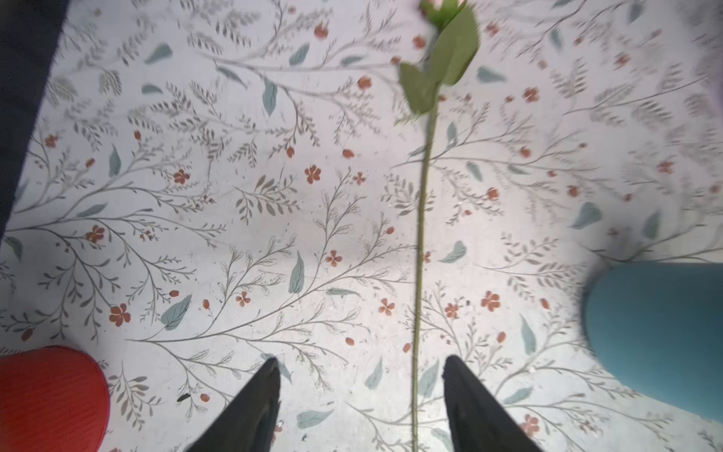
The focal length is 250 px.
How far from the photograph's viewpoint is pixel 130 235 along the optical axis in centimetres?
23.7

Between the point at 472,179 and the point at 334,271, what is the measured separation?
155mm

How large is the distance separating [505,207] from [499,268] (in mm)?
55

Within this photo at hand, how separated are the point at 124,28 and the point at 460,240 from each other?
41.1cm

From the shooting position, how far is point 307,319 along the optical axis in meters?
0.224

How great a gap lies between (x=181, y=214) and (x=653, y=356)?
1.269 feet

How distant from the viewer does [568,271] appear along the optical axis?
0.758 feet

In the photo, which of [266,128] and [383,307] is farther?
[266,128]

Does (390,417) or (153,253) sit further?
(153,253)

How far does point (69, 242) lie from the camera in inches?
9.30

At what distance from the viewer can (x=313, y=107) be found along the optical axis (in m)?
0.258

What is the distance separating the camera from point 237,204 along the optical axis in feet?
0.793

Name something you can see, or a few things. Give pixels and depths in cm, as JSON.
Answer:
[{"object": "blue vase", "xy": [661, 336], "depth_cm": 16.7}]

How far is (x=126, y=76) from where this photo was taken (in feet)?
0.868

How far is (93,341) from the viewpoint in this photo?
8.72 inches

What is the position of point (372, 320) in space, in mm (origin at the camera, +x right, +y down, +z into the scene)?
(9, 77, 224)

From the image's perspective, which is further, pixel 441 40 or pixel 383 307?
pixel 441 40

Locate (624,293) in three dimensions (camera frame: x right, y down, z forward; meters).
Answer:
(0.202, 0.048, 0.195)
